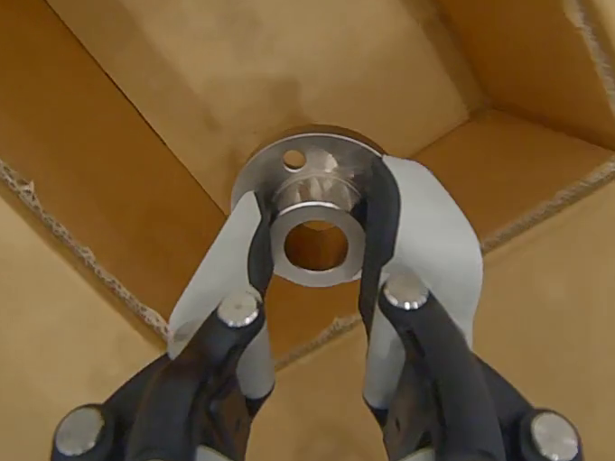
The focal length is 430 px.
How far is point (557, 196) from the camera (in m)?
0.190
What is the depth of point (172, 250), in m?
0.250
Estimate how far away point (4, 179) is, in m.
0.175
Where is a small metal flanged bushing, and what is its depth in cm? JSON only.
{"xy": [312, 179], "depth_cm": 12.3}
